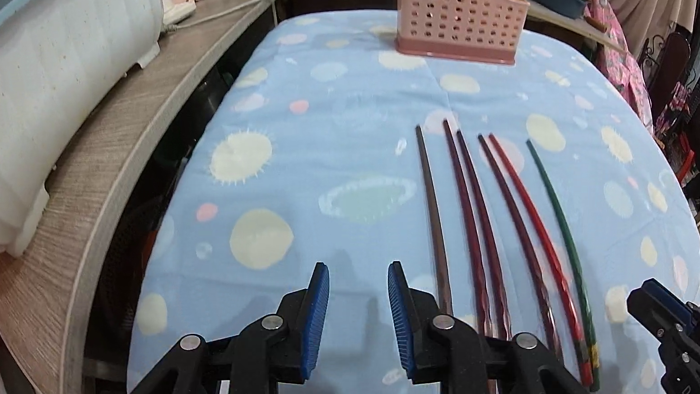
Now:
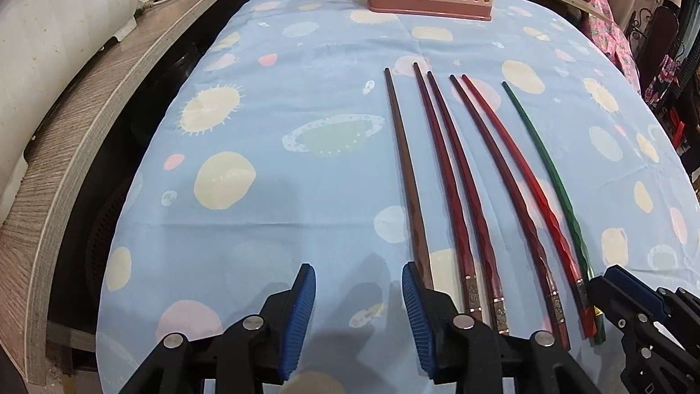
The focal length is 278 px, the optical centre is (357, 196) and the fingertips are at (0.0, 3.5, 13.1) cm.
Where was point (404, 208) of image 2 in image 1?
[434, 278]
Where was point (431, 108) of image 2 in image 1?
[460, 171]
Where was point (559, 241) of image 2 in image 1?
[567, 304]
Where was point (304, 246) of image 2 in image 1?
[340, 311]
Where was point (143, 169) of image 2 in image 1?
[173, 214]
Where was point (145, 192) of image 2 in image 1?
[177, 240]
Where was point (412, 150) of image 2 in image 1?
[442, 217]
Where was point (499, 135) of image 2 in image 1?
[521, 199]
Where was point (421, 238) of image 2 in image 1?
[448, 308]
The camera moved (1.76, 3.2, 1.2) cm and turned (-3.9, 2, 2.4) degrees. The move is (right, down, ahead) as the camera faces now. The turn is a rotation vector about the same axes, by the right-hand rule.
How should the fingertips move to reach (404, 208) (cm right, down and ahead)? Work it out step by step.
Same point in image 1: (434, 278)
Lens distortion: too large to triangulate
Depth ≈ 16.5 cm
Right of the camera = (x − centre x) × depth ÷ focal length = (404 − 357) × 16.5 ÷ 278 = 2.8 cm
Down from the camera = (y − centre y) × depth ÷ focal length = (208 − 196) × 16.5 ÷ 278 = 0.7 cm
Offset = (right, down, depth) − fingertips = (2.8, 0.7, 16.5) − (0.0, 3.5, 13.1) = (2.8, -2.8, 3.4) cm
Is that point where the fingertips would close? no
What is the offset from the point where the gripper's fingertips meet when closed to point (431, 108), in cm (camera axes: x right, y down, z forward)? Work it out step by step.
Same point in image 1: (460, 171)
Lens distortion: too large to triangulate
Depth ≈ 20.6 cm
Right of the camera ≈ 5.8 cm
Down from the camera ≈ -7.0 cm
Offset = (right, down, depth) − fingertips = (5.8, -7.0, 20.6) − (0.0, 3.5, 13.1) = (5.8, -10.5, 7.5) cm
Is that point where the fingertips would close? no
